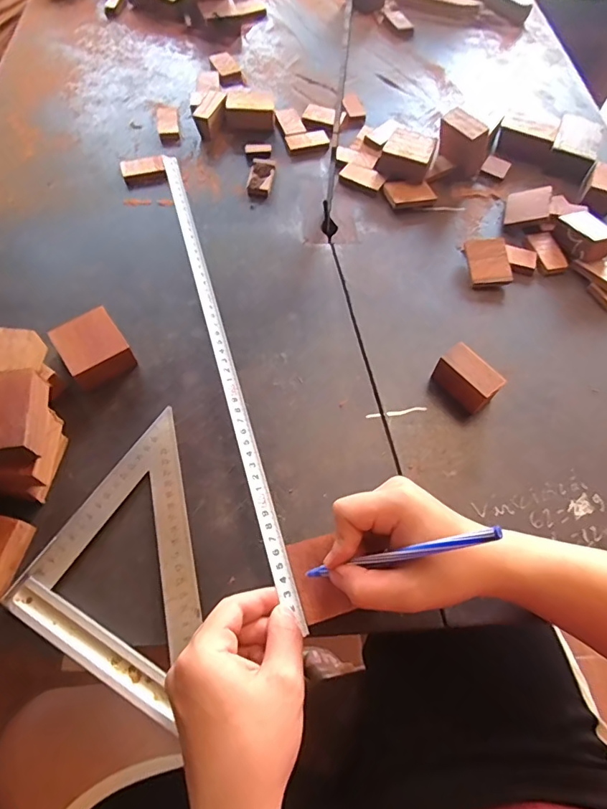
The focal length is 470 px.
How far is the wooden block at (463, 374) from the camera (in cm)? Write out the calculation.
Edge pixels: (440, 357), (491, 400)
Physical span ≈ 6.1 cm
Apparent span = √((491 − 440)² + (400 − 357)²) = 67 px
Distance from the camera = focal length × physical span / apparent span = 470 × 6.1 / 67 = 42.8 cm
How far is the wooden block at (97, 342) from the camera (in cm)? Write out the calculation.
Edge pixels: (76, 317), (108, 381)
Physical span ≈ 6.7 cm
Apparent span = √((108 − 76)² + (381 − 317)²) = 72 px
Distance from the camera = focal length × physical span / apparent span = 470 × 6.7 / 72 = 43.7 cm
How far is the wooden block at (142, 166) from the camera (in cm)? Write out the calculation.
Edge pixels: (120, 170), (164, 165)
Physical span ≈ 5.4 cm
Apparent span = √((164 − 120)² + (170 − 165)²) = 44 px
Distance from the camera = focal length × physical span / apparent span = 470 × 5.4 / 44 = 57.7 cm
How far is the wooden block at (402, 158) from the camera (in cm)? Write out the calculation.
Edge pixels: (407, 127), (388, 180)
Physical span ≈ 6.9 cm
Apparent span = √((407 − 388)² + (180 − 127)²) = 56 px
Distance from the camera = focal length × physical span / apparent span = 470 × 6.9 / 56 = 57.9 cm
